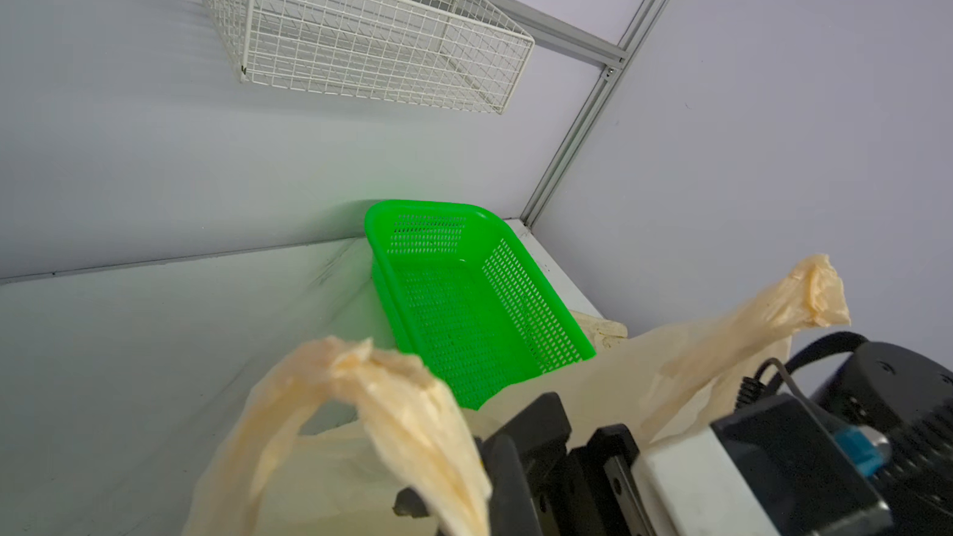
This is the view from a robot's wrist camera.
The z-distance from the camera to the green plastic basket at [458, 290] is 695 millimetres.
